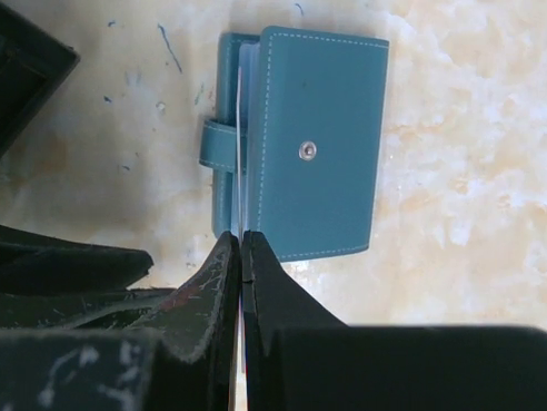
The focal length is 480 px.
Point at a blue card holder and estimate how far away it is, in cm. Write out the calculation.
Position in the image: (310, 75)
Edge pixels: (202, 136), (377, 153)
Apparent span = sqrt((377 - 202)^2 + (153 - 136)^2) = 176 px
True span: about 8.4 cm
Distance = focal length * true span / apparent span = 480 * 8.4 / 176 = 22.9 cm
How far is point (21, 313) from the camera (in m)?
0.147
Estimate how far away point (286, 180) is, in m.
0.214
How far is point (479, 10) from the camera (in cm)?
24.9
